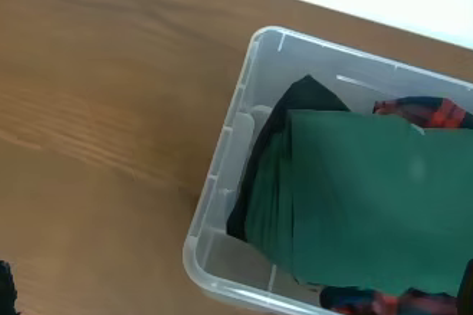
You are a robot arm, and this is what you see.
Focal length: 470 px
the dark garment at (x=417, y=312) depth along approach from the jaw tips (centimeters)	20.1
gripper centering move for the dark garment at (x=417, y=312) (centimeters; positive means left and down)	-15.7, 23.8
